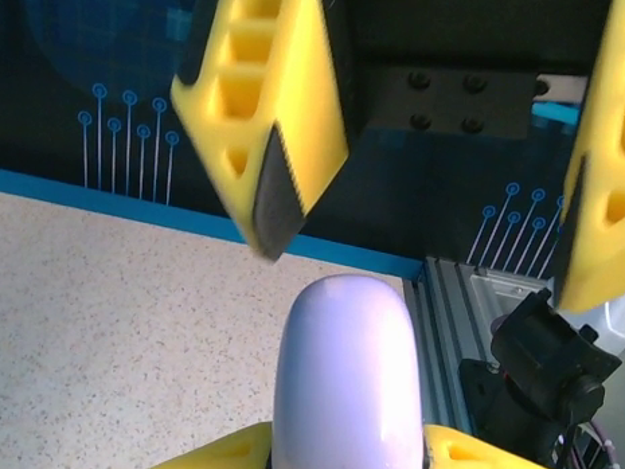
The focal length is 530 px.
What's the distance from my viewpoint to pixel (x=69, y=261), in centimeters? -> 57.3
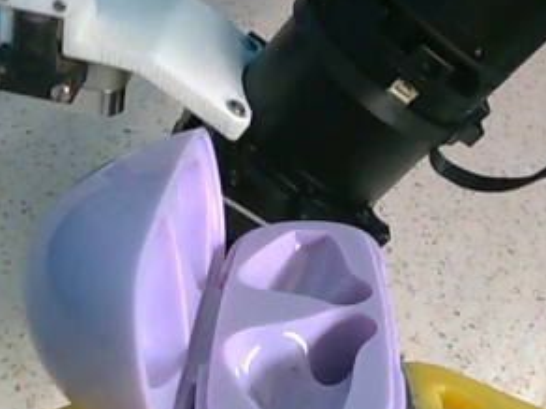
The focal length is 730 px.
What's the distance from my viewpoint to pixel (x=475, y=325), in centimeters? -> 38.3
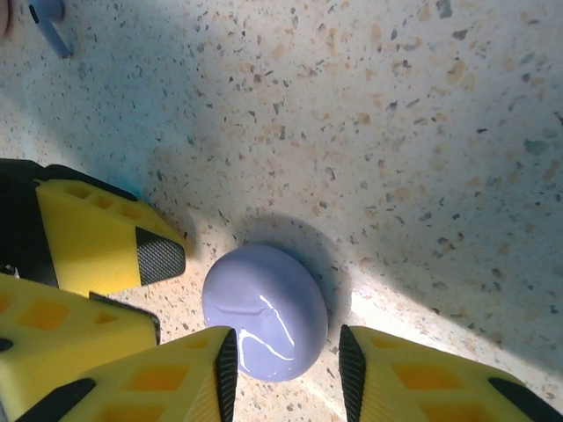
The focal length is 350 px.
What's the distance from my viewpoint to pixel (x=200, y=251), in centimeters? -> 15.1
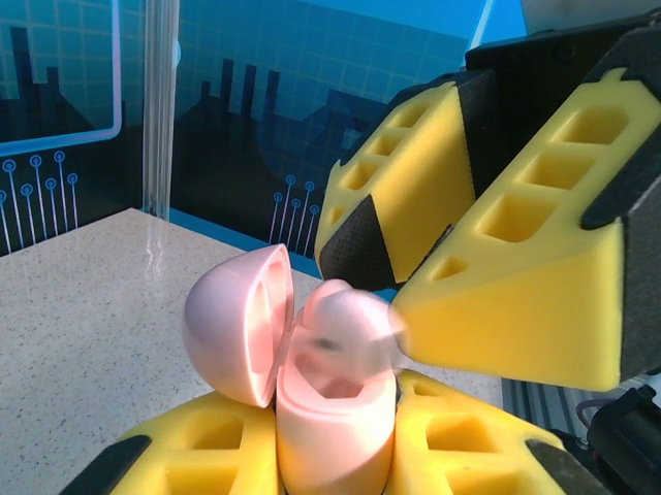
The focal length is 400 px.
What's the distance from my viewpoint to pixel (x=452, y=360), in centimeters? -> 7.6
